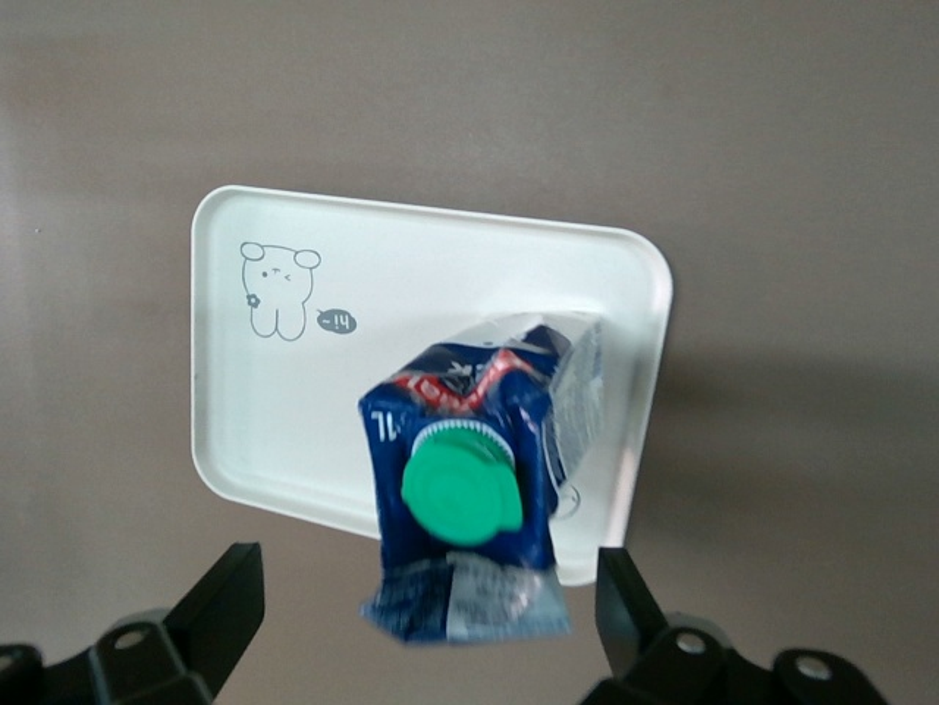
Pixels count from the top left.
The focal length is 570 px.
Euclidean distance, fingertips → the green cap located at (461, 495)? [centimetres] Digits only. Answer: 2.4
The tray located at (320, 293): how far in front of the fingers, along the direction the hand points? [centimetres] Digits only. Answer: 22.4
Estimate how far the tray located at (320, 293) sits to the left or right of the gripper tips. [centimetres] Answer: left 8.8
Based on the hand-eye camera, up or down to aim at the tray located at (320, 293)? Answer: up
